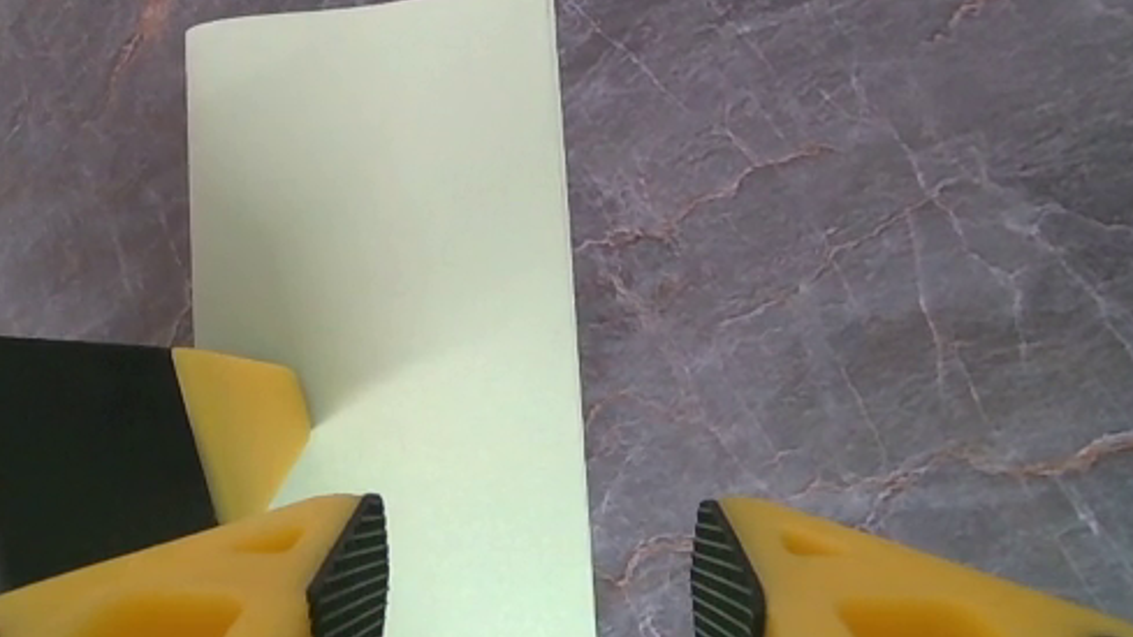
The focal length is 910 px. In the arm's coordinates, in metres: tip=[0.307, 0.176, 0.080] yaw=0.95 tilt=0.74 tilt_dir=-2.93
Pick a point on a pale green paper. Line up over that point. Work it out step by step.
Pale green paper: at (381, 211)
Spot straight below the gripper: (764, 415)
Gap right in the image ≈ -0.083 m
Gap up in the image ≈ 0.033 m
Image right, in the arm's axes = (cos(yaw), sin(yaw)) = (cos(0.95), sin(0.95)) = (0.582, 0.813)
Image up, in the arm's axes = (-sin(yaw), cos(yaw)) = (-0.813, 0.582)
Move = gap right × image right + gap up × image up = -0.083 × (0.582, 0.813) + 0.033 × (-0.813, 0.582) = (-0.075, -0.048) m
New position = tip + move = (0.307, 0.176) + (-0.075, -0.048) = (0.232, 0.128) m
Distance to move = √((-0.075)² + (-0.048)²) = 0.089 m
Lined up to begin with (within 0.02 m)? 0.089 ≥ 0.02, so no
